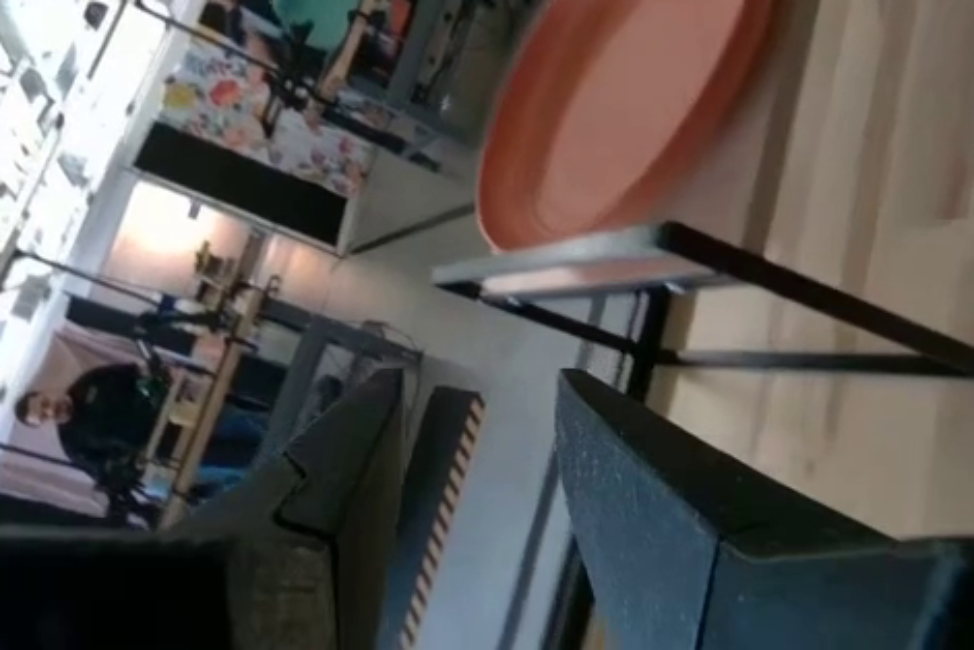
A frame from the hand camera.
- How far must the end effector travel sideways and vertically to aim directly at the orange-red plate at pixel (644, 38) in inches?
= right: 4.1 and up: 2.2
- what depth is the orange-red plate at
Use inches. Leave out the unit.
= 13.8
